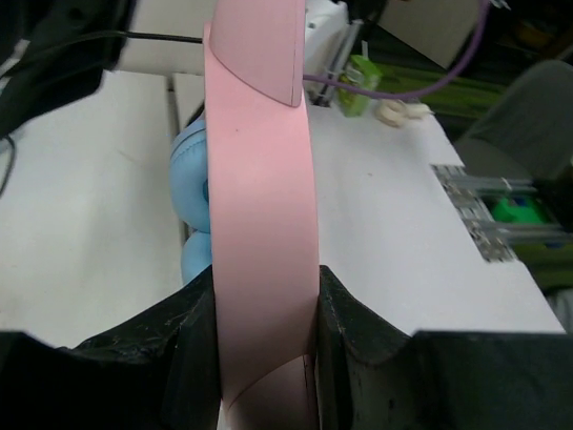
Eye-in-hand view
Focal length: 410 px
> How far off is the point at [298, 285] from whoever took this picture (cm)? Answer in JSON.
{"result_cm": 11.0}
> Nearer to camera: the point at [426, 5], or the point at [550, 42]? Answer in JSON.
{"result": "point at [426, 5]"}
> Tell me which of the point at [62, 31] and the point at [456, 222] is more distant from the lens. Answer in JSON.
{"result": "point at [456, 222]"}
> Quick one: depth of the point at [187, 53] (cm)? Answer in JSON.
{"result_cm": 77.3}
> camera to the point at [515, 268] distance pls
Answer in cm. Answer in JSON.
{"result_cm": 73.0}
> Based on this photo, what's the distance between the point at [62, 31] and the point at [187, 53] (cm)? Answer in JSON.
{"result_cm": 61.1}
